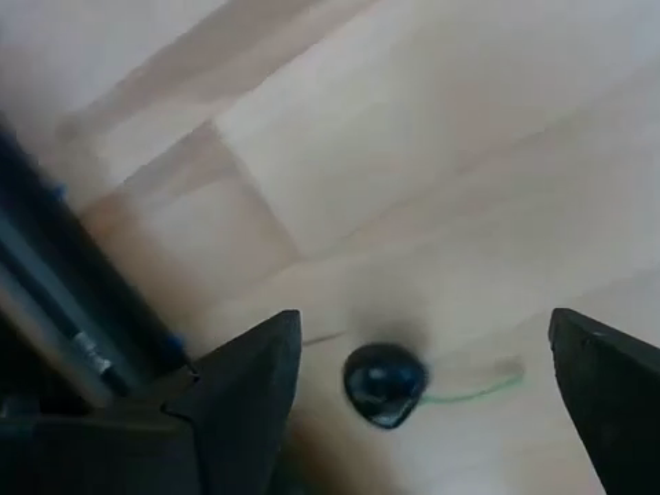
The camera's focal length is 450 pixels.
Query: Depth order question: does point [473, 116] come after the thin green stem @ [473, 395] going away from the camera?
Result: no
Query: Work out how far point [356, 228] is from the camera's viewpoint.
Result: In this image, the depth of point [356, 228] is roughly 12.8 cm.
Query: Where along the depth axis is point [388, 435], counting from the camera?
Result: Measured from the camera, point [388, 435] is 15.3 cm away.
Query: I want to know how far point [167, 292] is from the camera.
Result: The distance from the camera to point [167, 292] comes out to 14.8 cm.
